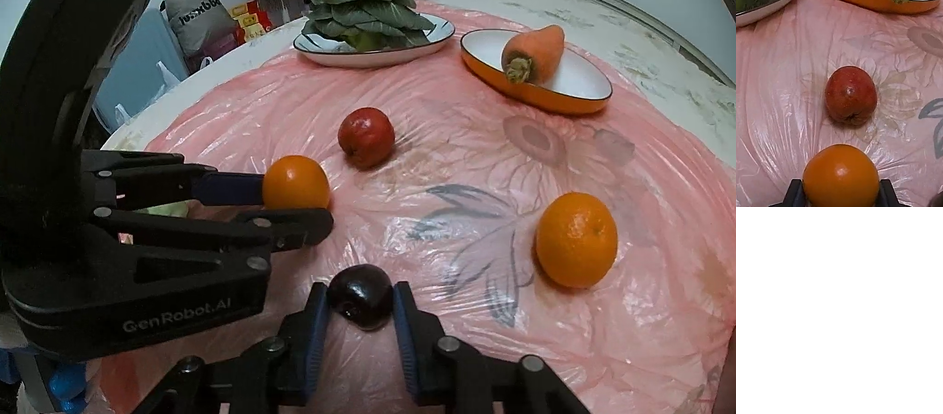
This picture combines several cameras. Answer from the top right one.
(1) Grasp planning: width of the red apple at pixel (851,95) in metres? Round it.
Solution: 0.03
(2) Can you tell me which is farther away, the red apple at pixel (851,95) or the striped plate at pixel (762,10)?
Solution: striped plate
